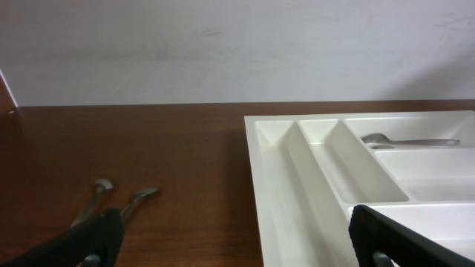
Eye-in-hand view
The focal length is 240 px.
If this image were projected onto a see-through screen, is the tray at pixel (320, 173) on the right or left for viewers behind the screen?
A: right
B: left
B
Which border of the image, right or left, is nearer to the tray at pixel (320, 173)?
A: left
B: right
B
